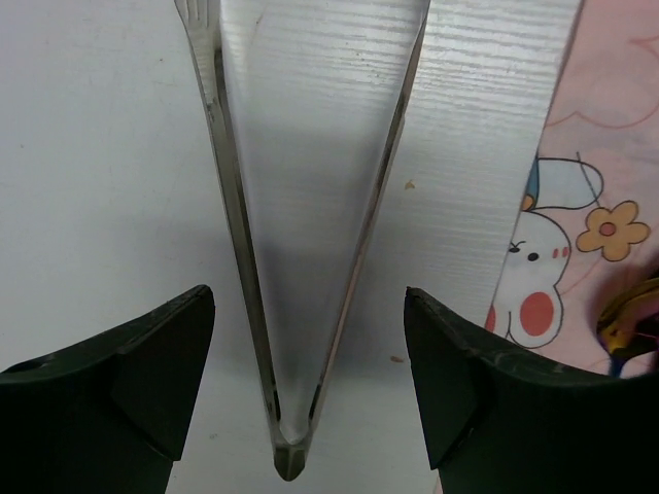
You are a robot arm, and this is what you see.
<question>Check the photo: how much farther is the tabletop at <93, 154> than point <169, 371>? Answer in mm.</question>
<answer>~83 mm</answer>
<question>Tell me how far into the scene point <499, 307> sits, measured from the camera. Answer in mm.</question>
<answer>~191 mm</answer>
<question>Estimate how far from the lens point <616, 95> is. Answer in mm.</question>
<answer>~157 mm</answer>
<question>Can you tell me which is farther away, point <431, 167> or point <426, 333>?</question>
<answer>point <431, 167></answer>
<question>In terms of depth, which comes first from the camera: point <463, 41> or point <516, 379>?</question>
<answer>point <516, 379></answer>
